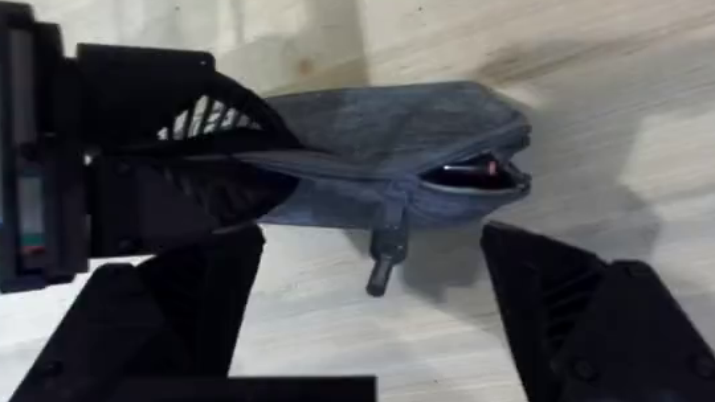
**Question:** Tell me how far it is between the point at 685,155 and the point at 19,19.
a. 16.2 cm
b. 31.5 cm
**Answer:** b

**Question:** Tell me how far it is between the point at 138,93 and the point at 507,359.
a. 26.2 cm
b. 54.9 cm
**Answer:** a

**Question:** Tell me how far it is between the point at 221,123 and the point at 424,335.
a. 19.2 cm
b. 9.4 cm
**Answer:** a

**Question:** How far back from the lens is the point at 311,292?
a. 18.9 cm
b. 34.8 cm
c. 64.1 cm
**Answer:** b

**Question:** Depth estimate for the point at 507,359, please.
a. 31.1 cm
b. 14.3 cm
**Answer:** a

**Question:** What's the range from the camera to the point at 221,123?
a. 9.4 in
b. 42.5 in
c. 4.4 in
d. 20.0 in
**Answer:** a

